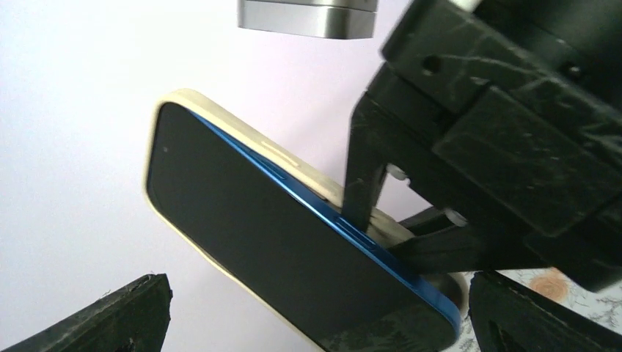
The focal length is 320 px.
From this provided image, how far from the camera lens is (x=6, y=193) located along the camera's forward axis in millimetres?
315

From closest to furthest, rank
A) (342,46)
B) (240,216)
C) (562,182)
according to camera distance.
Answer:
(562,182) → (240,216) → (342,46)

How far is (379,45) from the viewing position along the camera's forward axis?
42.7cm

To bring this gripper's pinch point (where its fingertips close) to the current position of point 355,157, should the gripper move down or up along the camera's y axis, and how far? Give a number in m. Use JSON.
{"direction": "up", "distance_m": 0.040}

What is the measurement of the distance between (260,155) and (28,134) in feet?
1.067

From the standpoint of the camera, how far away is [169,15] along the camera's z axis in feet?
1.108

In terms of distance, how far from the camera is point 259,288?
14.9cm

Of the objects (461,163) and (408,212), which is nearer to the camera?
(461,163)

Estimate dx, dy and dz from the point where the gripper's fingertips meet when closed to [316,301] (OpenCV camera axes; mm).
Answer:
(0, 20, 42)

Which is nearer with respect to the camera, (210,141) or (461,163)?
(461,163)

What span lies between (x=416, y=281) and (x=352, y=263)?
23 mm

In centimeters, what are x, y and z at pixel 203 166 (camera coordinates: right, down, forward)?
(-4.5, -0.3, 13.0)

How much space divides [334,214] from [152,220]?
32.2cm

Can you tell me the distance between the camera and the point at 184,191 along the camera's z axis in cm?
14.1

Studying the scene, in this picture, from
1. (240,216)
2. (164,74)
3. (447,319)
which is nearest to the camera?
(447,319)

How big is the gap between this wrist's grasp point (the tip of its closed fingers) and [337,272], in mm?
30

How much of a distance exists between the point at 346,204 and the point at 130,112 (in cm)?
31.8

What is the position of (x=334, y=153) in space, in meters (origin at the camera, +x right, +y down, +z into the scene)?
(0.030, -0.029, 0.436)

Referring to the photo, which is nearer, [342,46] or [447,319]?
[447,319]

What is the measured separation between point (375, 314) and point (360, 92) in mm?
352

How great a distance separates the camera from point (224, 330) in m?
0.429

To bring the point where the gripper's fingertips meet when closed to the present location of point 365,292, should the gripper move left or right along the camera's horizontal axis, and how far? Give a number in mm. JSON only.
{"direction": "right", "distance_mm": 19}

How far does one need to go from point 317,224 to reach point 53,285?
38.3cm

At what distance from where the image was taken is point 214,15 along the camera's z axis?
0.357 meters

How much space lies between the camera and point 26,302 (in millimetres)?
341

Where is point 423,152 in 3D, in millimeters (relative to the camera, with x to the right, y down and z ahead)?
(28, -6, 80)

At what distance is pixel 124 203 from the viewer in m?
0.355
